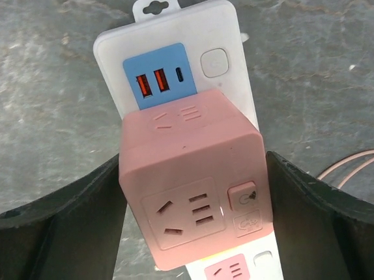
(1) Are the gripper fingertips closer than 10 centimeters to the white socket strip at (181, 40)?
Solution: yes
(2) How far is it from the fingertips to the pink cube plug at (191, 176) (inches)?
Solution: about 1.5 inches
